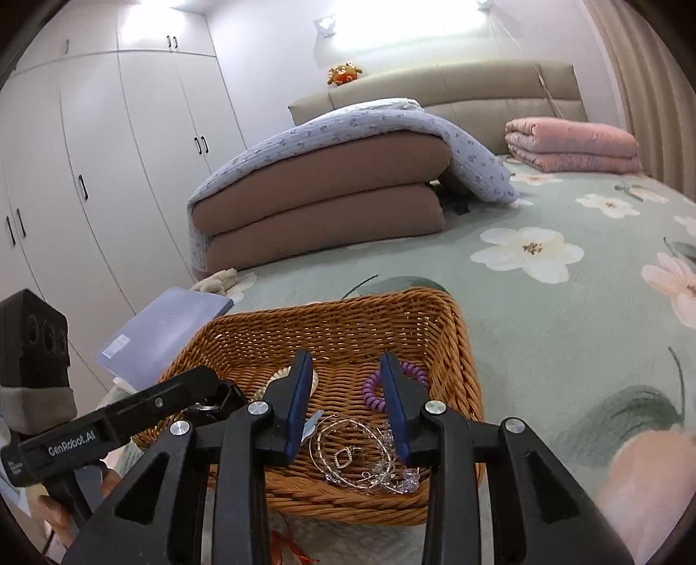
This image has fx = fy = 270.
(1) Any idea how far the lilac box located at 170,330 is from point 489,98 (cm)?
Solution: 171.6cm.
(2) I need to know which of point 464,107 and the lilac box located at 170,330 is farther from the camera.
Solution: Point 464,107.
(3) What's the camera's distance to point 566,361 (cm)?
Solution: 17.3cm.
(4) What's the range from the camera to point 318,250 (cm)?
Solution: 59.6cm.
